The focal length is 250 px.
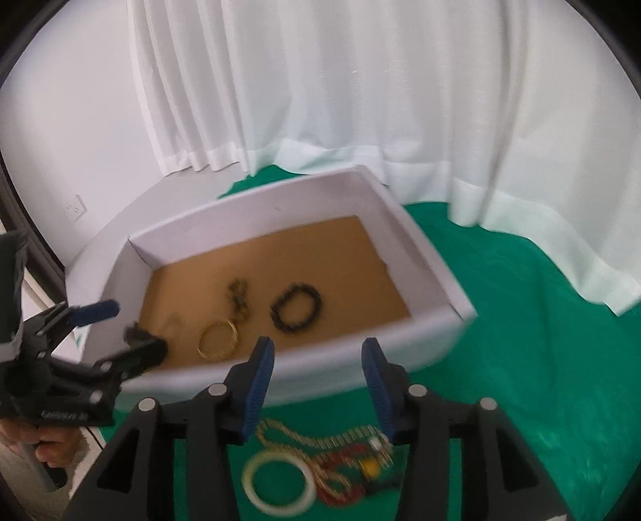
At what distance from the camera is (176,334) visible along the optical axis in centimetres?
33.1

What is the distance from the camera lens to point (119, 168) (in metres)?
0.70

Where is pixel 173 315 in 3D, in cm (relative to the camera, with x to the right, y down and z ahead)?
(-24.1, 6.7, 35.8)

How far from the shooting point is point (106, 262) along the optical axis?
20.90 inches

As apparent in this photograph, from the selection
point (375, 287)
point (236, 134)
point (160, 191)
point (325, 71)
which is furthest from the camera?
point (160, 191)

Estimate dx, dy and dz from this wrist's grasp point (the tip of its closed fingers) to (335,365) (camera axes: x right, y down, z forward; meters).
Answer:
(0.014, 0.038, 0.064)

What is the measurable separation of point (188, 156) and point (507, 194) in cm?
102.0

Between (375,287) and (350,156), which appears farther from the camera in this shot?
(350,156)

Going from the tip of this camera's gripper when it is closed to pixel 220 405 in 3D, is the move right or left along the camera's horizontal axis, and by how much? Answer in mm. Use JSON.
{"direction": "left", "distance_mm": 33}

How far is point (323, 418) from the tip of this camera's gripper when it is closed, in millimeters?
160

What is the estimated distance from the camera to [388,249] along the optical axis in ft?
1.11

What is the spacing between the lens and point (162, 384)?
0.593 ft

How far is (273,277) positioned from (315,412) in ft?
0.70

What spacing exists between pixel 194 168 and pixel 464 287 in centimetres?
97.2

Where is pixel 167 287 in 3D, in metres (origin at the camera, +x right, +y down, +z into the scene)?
(-0.281, 0.024, 0.402)

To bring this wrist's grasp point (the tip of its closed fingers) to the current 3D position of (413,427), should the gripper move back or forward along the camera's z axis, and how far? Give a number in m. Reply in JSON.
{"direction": "back", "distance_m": 0.067}

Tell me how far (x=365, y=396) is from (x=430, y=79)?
1.636 feet

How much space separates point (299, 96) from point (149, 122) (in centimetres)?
73.5

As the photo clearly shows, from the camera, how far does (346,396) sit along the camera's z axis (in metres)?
0.25

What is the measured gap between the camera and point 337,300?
0.34 metres

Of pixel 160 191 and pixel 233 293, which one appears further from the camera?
pixel 160 191

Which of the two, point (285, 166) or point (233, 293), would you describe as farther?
point (285, 166)

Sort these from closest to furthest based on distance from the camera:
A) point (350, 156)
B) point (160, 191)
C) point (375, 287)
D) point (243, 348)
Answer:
point (243, 348), point (375, 287), point (350, 156), point (160, 191)

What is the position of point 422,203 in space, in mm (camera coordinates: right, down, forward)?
(218, -147, 461)

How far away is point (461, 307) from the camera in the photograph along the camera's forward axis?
7.62 inches

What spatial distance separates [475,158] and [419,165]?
0.12 meters

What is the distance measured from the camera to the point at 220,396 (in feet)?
0.23
